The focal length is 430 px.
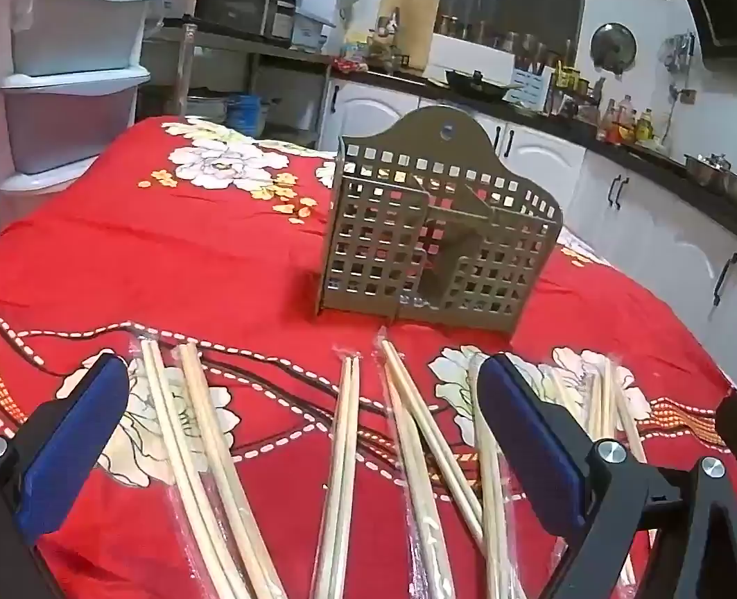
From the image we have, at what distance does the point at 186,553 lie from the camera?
13.8 cm

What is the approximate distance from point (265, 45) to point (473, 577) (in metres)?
1.230

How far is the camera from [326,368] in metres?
0.269

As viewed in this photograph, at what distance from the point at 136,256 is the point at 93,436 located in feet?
0.875

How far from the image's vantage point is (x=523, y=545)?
0.592 ft

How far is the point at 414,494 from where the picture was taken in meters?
0.196

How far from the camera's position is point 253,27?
3.187ft

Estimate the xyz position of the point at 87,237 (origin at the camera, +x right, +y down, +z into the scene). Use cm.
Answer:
(-24.3, -4.9, 31.2)

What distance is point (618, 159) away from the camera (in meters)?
1.409

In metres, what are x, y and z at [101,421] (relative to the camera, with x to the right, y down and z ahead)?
(-0.064, 0.032, 0.088)

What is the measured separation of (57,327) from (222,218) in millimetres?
227

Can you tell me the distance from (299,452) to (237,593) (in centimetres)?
8.5

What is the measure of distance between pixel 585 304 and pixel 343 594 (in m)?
0.390

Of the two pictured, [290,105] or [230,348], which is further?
[290,105]

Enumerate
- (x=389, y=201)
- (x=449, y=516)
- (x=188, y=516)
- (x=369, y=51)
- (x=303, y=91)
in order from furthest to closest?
(x=369, y=51)
(x=303, y=91)
(x=389, y=201)
(x=449, y=516)
(x=188, y=516)

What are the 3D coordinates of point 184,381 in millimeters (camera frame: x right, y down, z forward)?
(-102, 49, 224)

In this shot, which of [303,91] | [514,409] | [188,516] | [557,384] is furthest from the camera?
[303,91]

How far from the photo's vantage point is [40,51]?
40.7cm

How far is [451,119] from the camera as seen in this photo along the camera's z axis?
1.078ft

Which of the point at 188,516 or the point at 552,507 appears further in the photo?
the point at 188,516

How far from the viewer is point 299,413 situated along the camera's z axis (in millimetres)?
231

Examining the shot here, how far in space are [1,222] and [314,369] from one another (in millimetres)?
605

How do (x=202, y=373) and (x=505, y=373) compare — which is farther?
(x=202, y=373)
